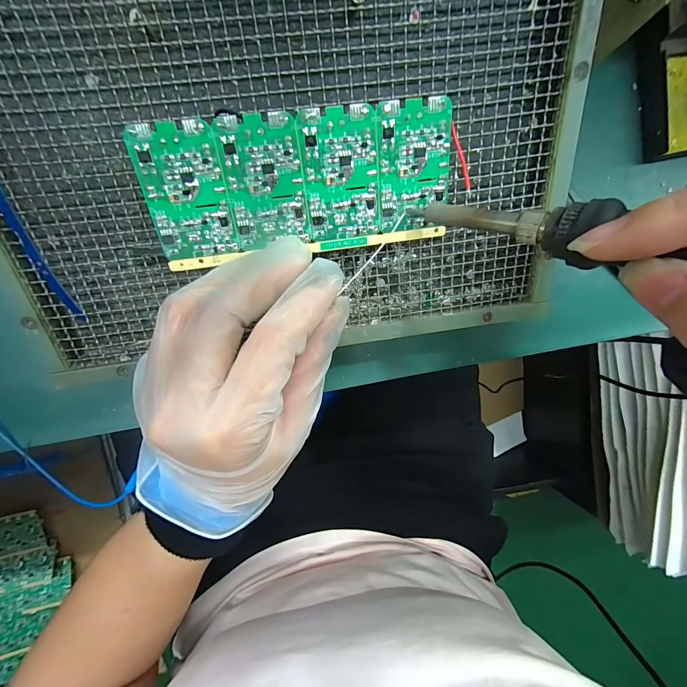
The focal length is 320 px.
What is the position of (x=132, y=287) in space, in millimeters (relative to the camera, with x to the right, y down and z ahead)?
(-113, -30, 172)

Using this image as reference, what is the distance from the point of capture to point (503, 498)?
3.229 feet

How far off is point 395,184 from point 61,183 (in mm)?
156

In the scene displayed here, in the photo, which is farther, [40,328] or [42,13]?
[40,328]

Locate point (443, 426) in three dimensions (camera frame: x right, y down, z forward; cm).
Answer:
(13.0, 10.8, 42.0)

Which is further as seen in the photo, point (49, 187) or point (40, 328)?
point (40, 328)

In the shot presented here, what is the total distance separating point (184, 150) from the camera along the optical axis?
0.14 meters

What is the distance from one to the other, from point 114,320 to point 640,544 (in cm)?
99.4

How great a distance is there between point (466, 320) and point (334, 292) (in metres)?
0.10

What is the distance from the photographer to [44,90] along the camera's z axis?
134 millimetres

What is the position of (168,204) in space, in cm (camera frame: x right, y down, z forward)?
(-7.8, -6.2, 14.3)

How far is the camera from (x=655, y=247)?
0.09 metres

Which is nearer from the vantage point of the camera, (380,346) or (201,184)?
(201,184)

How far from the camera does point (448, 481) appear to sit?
0.40m

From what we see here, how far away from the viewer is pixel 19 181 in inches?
5.73

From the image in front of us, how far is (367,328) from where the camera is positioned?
7.70 inches

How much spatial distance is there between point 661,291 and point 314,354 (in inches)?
4.88

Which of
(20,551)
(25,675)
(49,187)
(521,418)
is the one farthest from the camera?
(521,418)

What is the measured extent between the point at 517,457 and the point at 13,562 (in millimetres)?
1181

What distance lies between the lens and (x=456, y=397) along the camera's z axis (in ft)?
1.43

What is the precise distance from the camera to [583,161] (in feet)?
0.78

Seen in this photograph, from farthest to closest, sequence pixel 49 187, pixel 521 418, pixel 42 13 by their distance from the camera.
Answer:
pixel 521 418, pixel 49 187, pixel 42 13

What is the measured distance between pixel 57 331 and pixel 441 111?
0.22m
